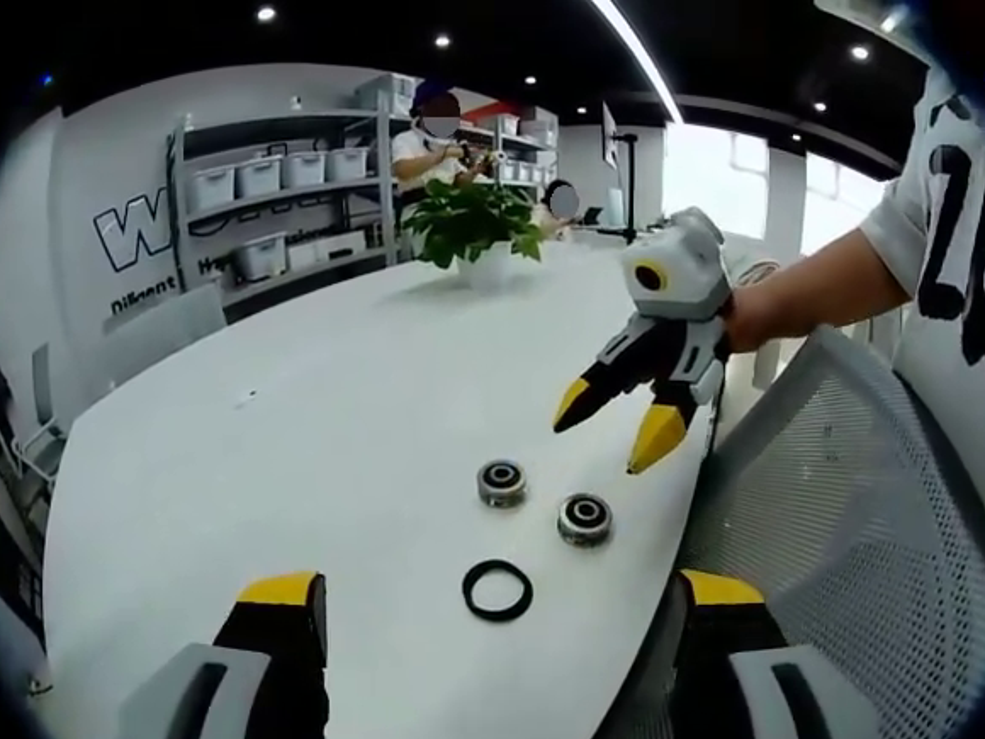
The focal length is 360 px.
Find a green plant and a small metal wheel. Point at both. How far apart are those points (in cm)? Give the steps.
Green plant: pixel (462, 220), depth ~ 78.4 cm
Small metal wheel: pixel (583, 522), depth ~ 25.8 cm
Difference across the image ~ 58.2 cm
Depth difference = 78.4 - 25.8 = 52.6 cm
Total distance = sqrt(difference across the image**2 + depth difference**2) = sqrt(58.2**2 + 52.6**2) = 78.4 cm
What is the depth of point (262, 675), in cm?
4.6
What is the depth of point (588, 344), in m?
0.58
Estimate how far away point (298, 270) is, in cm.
188.6
